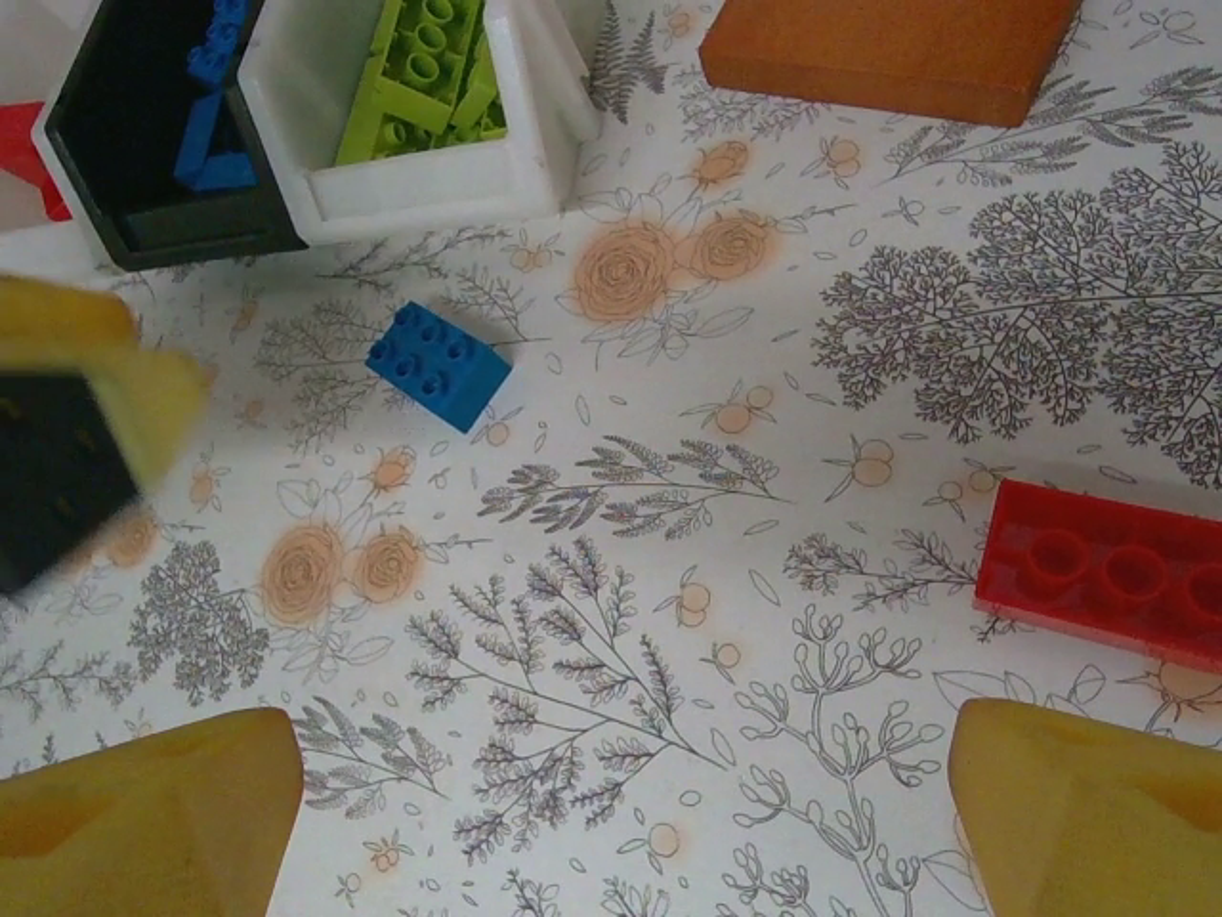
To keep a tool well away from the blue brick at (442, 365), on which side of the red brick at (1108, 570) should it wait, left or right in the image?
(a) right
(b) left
(a)
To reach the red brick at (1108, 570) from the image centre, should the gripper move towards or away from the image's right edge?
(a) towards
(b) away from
(a)
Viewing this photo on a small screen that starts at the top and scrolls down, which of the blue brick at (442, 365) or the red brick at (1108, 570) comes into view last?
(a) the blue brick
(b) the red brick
(b)
